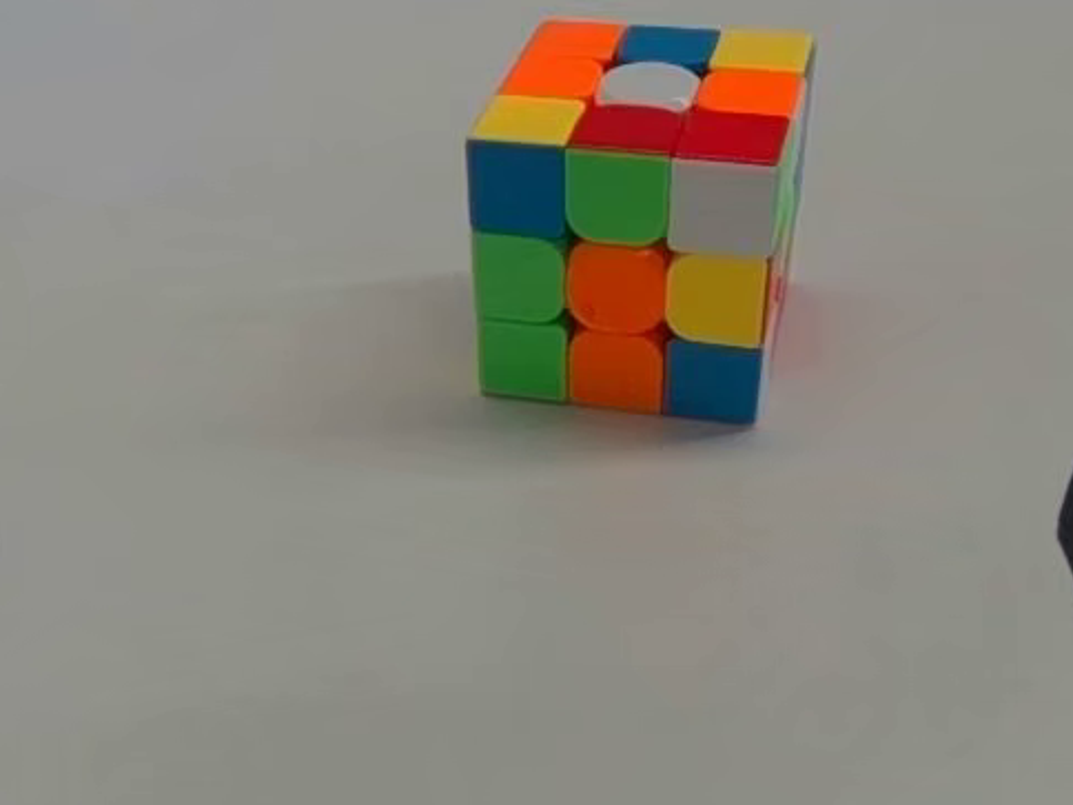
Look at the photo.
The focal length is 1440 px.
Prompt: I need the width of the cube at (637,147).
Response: 5.8 cm

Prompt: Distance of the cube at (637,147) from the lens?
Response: 24.7 cm

